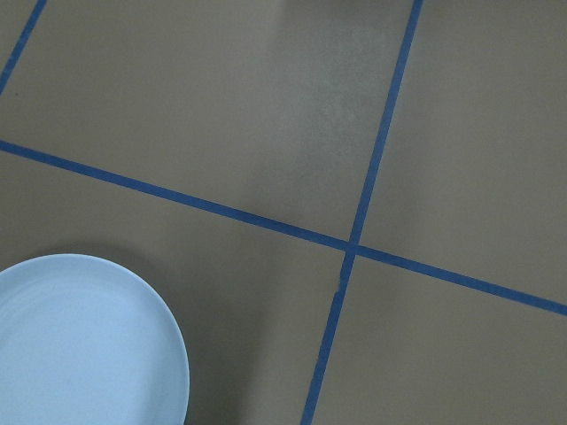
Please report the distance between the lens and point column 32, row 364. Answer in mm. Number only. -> 375
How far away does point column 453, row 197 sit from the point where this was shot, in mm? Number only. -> 422
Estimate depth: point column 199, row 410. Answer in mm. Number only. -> 376
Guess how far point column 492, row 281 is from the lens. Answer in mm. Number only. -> 406
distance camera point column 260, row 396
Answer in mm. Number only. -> 379
